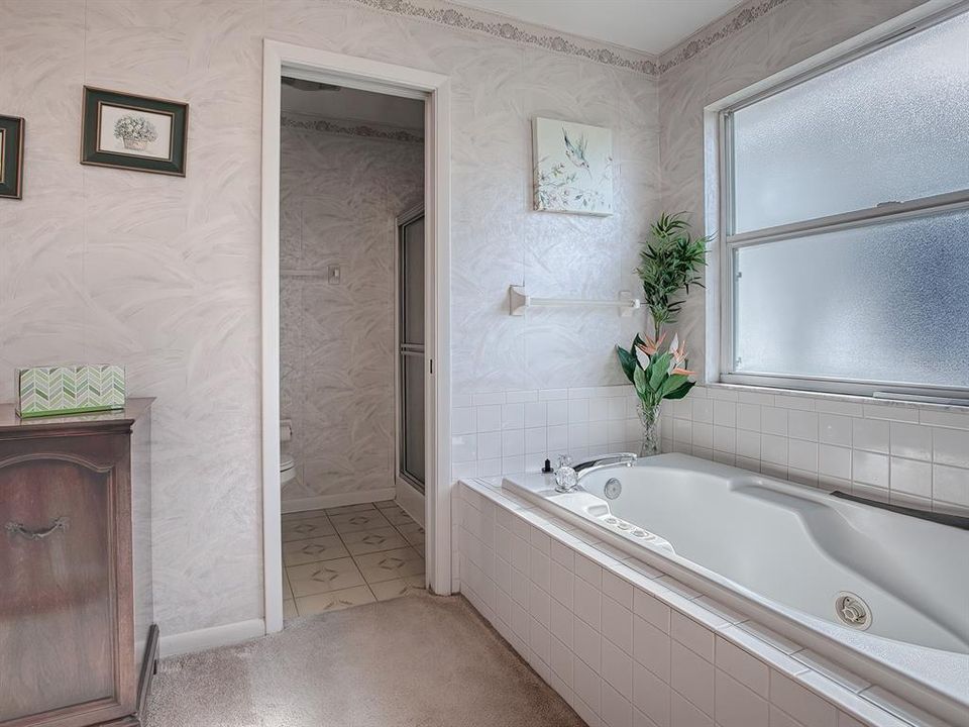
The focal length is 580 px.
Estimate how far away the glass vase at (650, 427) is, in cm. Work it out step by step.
Endpoints: (649, 406), (649, 456)
Real span ~ 23.3 cm
Span in the image = 456 - 406 = 50 px
Depth = focal length * real span / span in the image = 580 * 23.3 / 50 = 270.3 cm
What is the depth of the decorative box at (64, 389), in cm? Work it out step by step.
Endpoints: (17, 394), (126, 386)
Real span ~ 28.0 cm
Span in the image = sqrt((126 - 17)**2 + (394 - 386)**2) = 109 px
Depth = focal length * real span / span in the image = 580 * 28.0 / 109 = 149.0 cm
